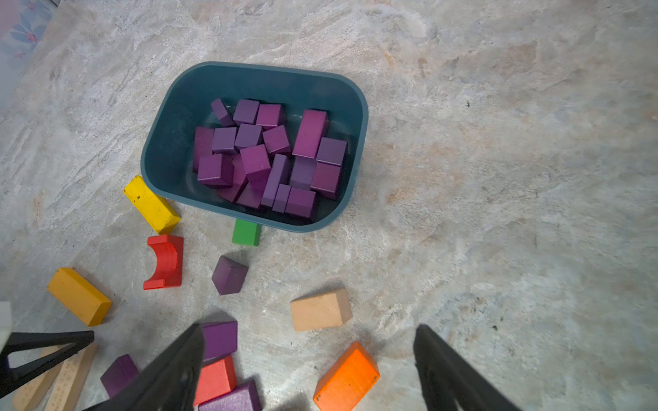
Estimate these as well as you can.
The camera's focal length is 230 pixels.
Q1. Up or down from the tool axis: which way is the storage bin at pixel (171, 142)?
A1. Up

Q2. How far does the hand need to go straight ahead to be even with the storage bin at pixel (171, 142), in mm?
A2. Around 218 mm

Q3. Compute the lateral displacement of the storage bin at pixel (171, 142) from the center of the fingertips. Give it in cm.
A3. Left 17.5 cm

